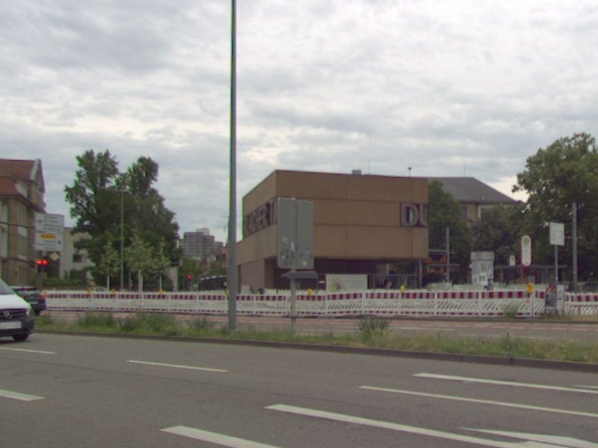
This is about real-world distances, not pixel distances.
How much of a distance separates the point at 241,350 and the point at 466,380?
702 cm

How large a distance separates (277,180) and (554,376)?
31.8 meters

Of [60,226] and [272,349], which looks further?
[60,226]

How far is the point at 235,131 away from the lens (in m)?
19.6

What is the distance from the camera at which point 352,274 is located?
150 feet

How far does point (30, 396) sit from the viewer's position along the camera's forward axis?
10275mm

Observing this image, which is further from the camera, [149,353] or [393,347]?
[149,353]

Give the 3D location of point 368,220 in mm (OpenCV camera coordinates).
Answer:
(4056, -238, 42027)

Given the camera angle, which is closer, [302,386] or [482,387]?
[482,387]

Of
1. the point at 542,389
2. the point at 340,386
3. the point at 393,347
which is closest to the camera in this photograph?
the point at 542,389

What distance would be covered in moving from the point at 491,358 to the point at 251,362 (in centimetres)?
436

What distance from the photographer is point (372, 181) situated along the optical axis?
42.3 meters

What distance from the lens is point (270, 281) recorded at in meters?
44.1

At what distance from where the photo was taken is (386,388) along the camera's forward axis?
9635 mm

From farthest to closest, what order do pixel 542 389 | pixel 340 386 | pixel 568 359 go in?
pixel 568 359 → pixel 340 386 → pixel 542 389

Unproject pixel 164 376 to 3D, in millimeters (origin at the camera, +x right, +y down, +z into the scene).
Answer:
(-2095, 2369, 12049)

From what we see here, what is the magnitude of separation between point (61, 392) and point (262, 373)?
2.97 metres

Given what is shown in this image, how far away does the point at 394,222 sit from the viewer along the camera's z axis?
4235cm

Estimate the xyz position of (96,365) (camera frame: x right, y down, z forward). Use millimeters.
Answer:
(-3684, 2566, 14253)

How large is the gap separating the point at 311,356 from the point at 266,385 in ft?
13.1

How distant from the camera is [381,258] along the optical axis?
41988 millimetres

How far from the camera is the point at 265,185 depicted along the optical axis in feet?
145

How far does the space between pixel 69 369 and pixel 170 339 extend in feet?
17.4
